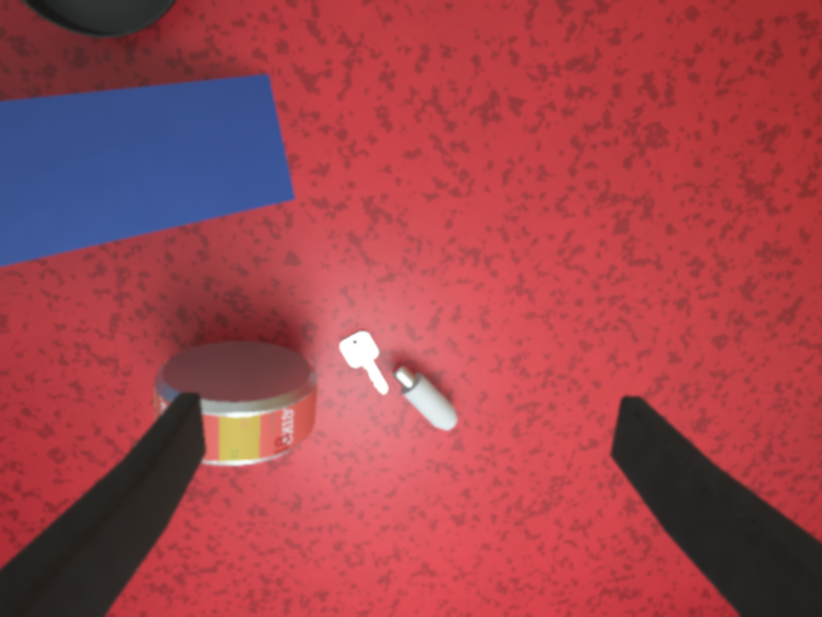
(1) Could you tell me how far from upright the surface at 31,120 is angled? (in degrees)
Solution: 62
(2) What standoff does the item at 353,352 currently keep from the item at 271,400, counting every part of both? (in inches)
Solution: 1.0
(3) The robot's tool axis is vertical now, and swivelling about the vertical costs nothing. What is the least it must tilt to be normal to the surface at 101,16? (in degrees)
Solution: 0
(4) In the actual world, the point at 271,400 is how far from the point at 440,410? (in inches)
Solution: 4.7
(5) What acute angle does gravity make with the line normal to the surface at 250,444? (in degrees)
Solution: 17
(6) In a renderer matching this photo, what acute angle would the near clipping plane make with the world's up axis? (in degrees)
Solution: 70
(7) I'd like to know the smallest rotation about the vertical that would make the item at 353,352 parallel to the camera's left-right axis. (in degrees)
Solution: 64
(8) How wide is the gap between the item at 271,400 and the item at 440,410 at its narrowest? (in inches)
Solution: 2.0
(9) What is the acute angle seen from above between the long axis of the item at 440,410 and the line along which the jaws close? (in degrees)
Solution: 48
